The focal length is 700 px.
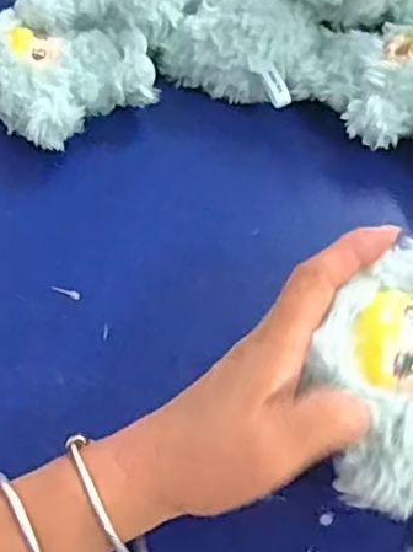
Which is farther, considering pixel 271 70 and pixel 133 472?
pixel 271 70

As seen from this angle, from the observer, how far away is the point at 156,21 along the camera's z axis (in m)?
0.52

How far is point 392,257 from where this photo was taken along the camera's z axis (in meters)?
0.33

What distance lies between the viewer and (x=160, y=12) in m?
0.52

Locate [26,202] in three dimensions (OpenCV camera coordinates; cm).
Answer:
(-12.8, -5.2, 48.9)

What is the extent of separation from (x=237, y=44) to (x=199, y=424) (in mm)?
307

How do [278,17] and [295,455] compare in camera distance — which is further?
[278,17]

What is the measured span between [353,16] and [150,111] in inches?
6.46

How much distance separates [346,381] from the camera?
0.994 ft

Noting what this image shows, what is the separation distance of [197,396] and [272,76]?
11.05 inches

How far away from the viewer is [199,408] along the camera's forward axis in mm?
300

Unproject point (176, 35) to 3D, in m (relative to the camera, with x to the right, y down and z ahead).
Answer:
(-0.023, -0.185, 0.539)

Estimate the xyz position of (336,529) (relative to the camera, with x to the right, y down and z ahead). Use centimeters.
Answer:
(6.5, 12.7, 35.2)

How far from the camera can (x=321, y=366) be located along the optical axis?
0.30 metres

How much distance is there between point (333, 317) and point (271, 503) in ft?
0.36

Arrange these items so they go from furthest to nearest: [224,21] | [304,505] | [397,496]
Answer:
[224,21], [304,505], [397,496]

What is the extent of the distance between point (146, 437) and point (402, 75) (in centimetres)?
30.5

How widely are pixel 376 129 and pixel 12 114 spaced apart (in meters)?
0.25

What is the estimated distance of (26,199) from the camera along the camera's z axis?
1.610 feet

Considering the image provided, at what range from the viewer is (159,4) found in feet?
1.71

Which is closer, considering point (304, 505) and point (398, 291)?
point (398, 291)

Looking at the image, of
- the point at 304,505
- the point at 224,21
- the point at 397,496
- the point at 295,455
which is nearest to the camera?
the point at 295,455

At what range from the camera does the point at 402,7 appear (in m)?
0.52
